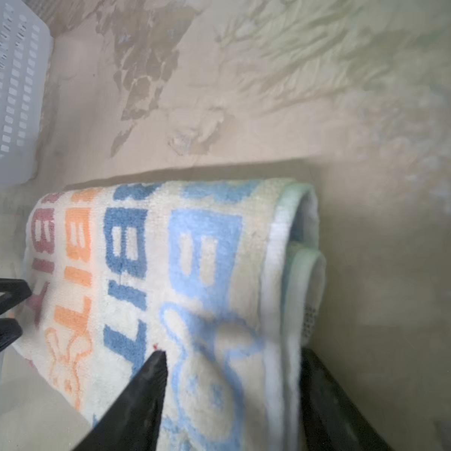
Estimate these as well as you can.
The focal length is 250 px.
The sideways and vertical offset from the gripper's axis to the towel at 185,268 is 0.8 inches to the left and 0.8 inches up.
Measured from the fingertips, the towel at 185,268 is 1.6 inches away.
